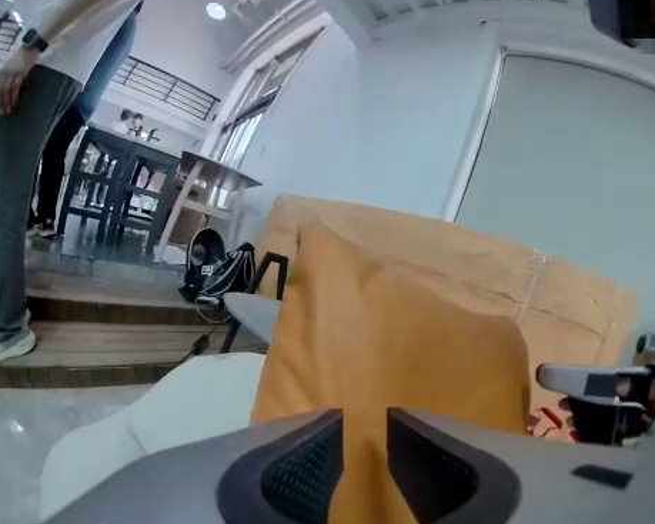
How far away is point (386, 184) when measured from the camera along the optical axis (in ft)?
3.60

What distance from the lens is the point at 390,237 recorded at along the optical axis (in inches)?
37.61

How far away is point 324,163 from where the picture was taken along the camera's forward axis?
1.48 metres

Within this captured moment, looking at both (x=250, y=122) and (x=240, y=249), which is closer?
(x=240, y=249)

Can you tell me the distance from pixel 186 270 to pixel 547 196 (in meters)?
1.96

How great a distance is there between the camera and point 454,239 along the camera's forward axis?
768 mm

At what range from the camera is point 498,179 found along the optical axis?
34.54 inches

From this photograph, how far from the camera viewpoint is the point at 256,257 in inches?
61.70

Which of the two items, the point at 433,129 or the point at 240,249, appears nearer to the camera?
the point at 433,129

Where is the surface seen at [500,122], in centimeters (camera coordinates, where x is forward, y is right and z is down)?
(91.7, 93.3, -86.0)

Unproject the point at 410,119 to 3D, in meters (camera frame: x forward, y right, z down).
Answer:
(1.102, 0.440, -0.843)

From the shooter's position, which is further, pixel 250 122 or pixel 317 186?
pixel 250 122

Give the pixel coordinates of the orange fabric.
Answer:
[393,349]

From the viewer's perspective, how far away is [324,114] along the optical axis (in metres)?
1.67

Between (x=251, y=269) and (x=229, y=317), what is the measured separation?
330mm

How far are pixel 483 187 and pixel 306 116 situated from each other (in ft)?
5.41

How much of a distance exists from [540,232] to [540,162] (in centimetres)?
39.4

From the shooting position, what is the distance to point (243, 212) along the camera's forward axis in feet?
5.43
